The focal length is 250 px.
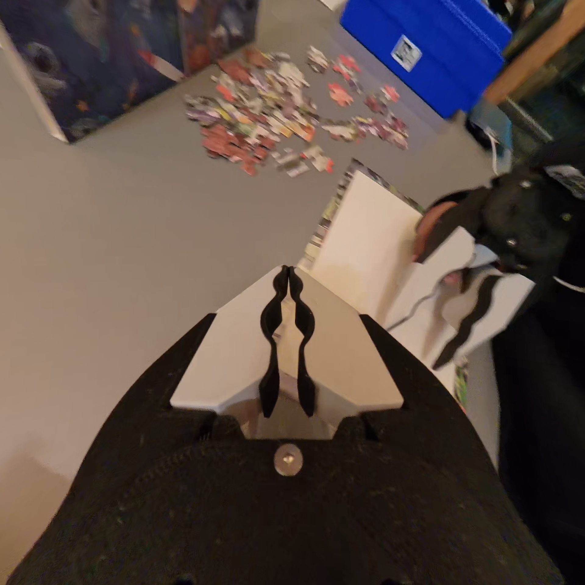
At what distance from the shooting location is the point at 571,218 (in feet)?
0.601

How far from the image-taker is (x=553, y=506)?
0.211 meters

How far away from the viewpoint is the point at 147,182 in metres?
0.207

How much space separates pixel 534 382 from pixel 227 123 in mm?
415

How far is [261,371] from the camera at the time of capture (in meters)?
0.073

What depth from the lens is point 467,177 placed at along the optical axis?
1.393 ft

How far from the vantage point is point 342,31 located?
1.453 feet

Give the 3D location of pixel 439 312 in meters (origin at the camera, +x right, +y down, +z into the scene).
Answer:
(0.170, 0.023, 0.283)

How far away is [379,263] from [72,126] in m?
0.295

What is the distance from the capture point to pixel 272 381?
70 mm

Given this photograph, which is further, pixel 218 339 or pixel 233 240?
pixel 233 240

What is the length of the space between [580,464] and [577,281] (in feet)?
0.606

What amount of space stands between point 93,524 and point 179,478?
0.014 metres

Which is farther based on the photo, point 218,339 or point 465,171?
point 465,171

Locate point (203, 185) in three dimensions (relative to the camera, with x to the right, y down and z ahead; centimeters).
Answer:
(-8.2, -9.9, 22.6)

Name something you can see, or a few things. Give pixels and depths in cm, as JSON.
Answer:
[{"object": "grey counter", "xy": [111, 237], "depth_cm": 18.1}]

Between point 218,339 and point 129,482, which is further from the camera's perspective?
point 218,339

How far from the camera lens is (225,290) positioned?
0.654 ft
